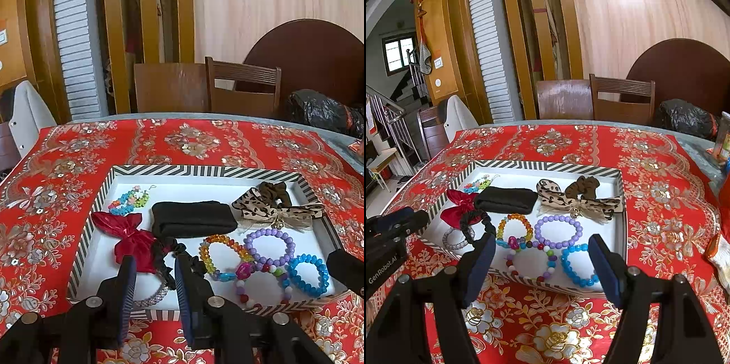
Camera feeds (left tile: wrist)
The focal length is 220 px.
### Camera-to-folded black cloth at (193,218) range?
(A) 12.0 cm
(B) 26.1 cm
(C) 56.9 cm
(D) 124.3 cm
B

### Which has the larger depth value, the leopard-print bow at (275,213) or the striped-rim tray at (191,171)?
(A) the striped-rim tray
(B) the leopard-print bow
A

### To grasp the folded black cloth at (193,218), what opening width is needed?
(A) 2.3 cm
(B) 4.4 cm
B

